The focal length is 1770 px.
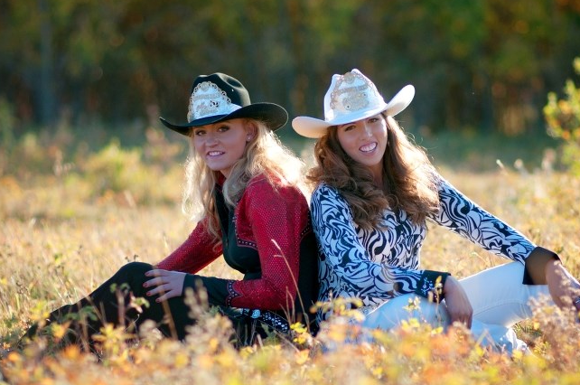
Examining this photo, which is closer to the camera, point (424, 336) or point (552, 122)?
point (424, 336)

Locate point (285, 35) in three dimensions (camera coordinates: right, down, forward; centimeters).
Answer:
(-12, -390, 4408)

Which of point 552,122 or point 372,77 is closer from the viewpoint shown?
point 552,122

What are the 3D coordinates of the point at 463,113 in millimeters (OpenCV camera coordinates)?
(4857, -2208, 49412)

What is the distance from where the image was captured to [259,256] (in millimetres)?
8033

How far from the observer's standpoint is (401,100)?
8.84 metres

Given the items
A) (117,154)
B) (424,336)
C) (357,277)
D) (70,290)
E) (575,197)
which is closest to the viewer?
(424,336)

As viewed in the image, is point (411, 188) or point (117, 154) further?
point (117, 154)

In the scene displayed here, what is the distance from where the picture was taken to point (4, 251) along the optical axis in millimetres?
11534

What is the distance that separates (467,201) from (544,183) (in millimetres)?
9448

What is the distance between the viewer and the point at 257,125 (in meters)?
8.90

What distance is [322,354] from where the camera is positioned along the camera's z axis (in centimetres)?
745

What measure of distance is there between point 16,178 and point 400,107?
1585 centimetres

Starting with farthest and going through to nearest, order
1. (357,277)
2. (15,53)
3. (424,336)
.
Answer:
(15,53), (357,277), (424,336)

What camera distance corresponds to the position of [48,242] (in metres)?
12.1

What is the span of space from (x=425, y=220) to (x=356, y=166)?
45 cm

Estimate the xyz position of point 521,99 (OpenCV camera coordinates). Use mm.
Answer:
(6493, -2595, 49546)

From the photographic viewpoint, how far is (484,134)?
1788 inches

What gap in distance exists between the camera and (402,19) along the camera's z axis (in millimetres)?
45759

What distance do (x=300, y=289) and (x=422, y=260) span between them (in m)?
3.22

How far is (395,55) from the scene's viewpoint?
46196 millimetres

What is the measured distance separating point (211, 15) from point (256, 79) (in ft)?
6.54

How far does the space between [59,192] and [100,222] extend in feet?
15.1
